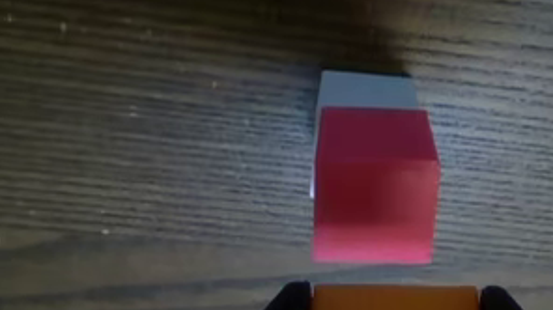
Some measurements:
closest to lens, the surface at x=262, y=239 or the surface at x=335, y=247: surface at x=335, y=247
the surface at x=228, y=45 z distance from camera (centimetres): 16.8
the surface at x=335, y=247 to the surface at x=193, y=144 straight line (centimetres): 6.7
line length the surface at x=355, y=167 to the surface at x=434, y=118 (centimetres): 5.7
